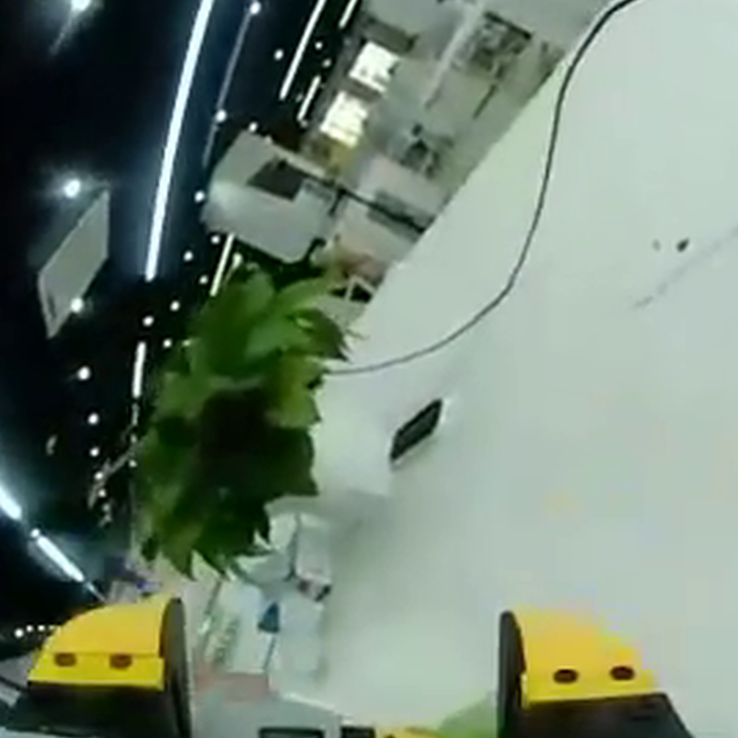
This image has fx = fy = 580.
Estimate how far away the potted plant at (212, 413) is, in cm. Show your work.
True span ~ 17.6 cm
Edges: (149, 401), (311, 432)
Apparent span = sqrt((311 - 149)**2 + (432 - 401)**2) = 165 px
Depth = focal length * true span / apparent span = 580 * 17.6 / 165 = 61.9 cm
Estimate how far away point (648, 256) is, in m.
0.395
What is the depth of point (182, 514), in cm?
55.1
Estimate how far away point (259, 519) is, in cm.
63.0
